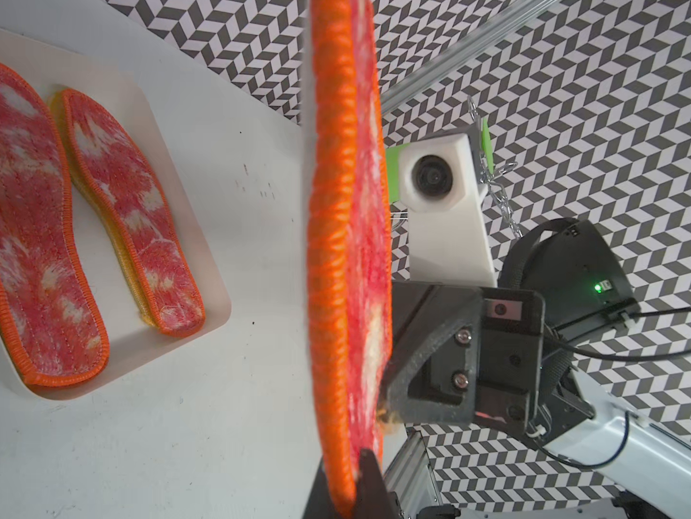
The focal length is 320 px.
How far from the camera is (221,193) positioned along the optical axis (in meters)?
0.495

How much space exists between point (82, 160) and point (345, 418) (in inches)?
14.03

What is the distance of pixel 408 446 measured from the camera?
2.407ft

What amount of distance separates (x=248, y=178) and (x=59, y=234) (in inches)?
13.29

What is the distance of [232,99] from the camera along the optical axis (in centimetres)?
60.3

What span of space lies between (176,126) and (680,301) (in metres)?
0.909

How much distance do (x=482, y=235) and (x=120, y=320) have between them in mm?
325

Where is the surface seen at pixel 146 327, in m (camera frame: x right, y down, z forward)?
(-0.206, 0.067, 0.321)

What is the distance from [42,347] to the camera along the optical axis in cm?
22.5

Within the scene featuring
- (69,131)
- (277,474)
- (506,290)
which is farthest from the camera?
(277,474)

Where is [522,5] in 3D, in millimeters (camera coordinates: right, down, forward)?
(370, -501, 723)

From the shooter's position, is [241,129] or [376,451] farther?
[241,129]

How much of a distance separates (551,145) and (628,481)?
0.619 metres

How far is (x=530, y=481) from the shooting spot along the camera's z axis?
2.355 feet

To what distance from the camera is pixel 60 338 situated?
0.781 ft

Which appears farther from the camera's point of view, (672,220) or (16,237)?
(672,220)

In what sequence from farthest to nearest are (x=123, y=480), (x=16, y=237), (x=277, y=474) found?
(x=277, y=474) > (x=123, y=480) > (x=16, y=237)

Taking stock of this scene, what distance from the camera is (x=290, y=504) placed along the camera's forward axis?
1.340ft

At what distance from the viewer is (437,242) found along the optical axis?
0.198m

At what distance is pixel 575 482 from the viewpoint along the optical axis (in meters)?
0.683

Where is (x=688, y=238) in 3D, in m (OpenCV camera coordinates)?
(0.616, -0.036, 0.624)

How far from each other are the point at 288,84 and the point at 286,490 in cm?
67.6

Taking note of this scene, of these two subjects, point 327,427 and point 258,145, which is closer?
point 327,427
